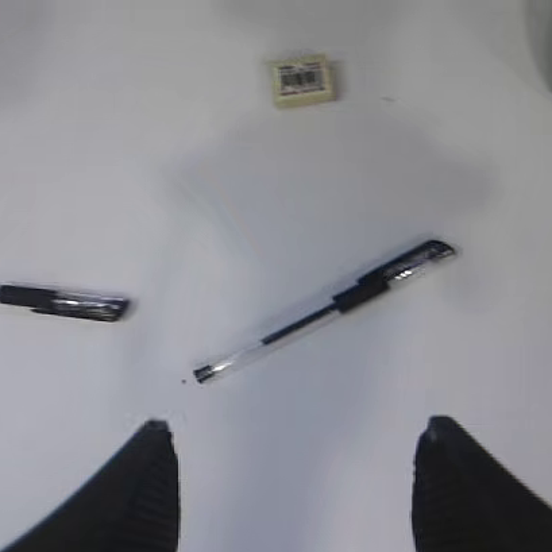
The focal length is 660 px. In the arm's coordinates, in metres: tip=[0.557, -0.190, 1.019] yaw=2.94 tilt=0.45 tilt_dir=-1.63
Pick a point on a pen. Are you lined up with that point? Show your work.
Pen: pixel (324, 312)
Going straight down, the gripper lands at: (312, 356)
Gap right in the image ≈ 0.006 m
Gap up in the image ≈ 0.024 m
Image right, in the arm's axes = (cos(yaw), sin(yaw)) = (cos(2.94), sin(2.94)) = (-0.980, 0.200)
Image up, in the arm's axes = (-sin(yaw), cos(yaw)) = (-0.200, -0.980)
Move = gap right × image right + gap up × image up = 0.006 × (-0.980, 0.200) + 0.024 × (-0.200, -0.980) = (-0.011, -0.022) m
New position = tip + move = (0.557, -0.190) + (-0.011, -0.022) = (0.546, -0.212) m
Length of the move = √((-0.011)² + (-0.022)²) = 0.025 m
Lined up (within 0.02 m)? 0.025 ≥ 0.02, so no
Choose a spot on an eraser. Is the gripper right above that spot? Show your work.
Eraser: pixel (305, 77)
Going straight down, the gripper lands at: (312, 356)
Gap right in the image ≈ -0.004 m
Gap up in the image ≈ 0.149 m
Image right, in the arm's axes = (cos(yaw), sin(yaw)) = (cos(2.94), sin(2.94)) = (-0.980, 0.200)
Image up, in the arm's axes = (-sin(yaw), cos(yaw)) = (-0.200, -0.980)
Move = gap right × image right + gap up × image up = -0.004 × (-0.980, 0.200) + 0.149 × (-0.200, -0.980) = (-0.026, -0.147) m
New position = tip + move = (0.557, -0.190) + (-0.026, -0.147) = (0.531, -0.337) m
Length of the move = √((-0.026)² + (-0.147)²) = 0.149 m
Lined up (within 0.02 m)? 0.149 ≥ 0.02, so no
